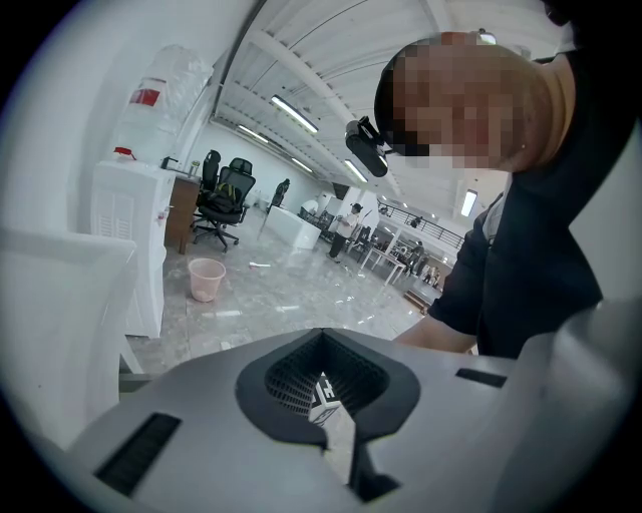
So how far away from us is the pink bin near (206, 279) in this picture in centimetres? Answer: 86
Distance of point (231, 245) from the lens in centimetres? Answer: 197
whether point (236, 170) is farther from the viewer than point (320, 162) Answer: no
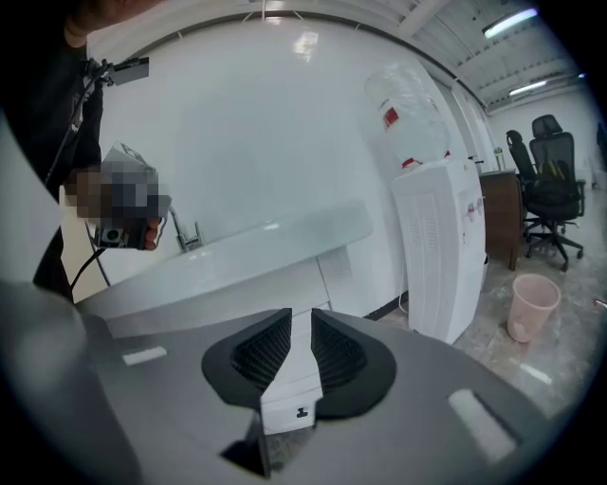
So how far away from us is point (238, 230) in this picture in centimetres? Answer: 61
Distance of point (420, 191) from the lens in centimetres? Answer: 43
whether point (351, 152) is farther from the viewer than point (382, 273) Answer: no
